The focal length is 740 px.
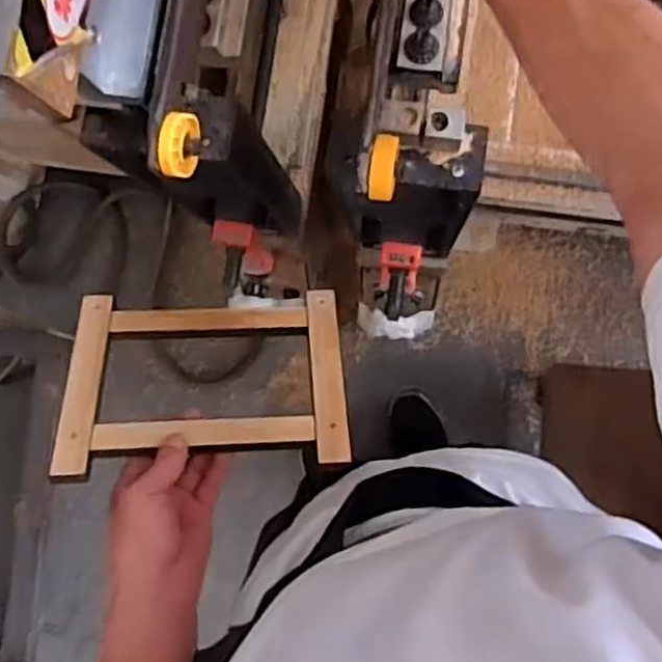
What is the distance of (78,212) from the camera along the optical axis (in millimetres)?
1590

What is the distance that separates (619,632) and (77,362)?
0.527m

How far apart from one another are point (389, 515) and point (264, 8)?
73.1 cm

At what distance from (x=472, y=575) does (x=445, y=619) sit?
0.026 metres

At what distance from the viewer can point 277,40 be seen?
99.9cm

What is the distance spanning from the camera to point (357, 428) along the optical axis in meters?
1.541

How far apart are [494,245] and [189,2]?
1.062 m

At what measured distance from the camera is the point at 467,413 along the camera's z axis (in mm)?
1529

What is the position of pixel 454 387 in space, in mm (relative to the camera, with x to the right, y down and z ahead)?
(254, 106, 1529)

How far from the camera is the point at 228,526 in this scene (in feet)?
4.975

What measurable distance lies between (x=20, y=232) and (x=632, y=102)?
58.01 inches

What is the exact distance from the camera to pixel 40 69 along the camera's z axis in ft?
1.294

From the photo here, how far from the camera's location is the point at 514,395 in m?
1.514

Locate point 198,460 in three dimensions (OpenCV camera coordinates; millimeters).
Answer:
(-111, 105, 647)

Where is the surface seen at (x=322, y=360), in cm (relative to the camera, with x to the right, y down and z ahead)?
(-0.8, 2.3, 68.4)

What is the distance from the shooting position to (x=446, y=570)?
0.342 m

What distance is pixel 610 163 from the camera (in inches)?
14.58
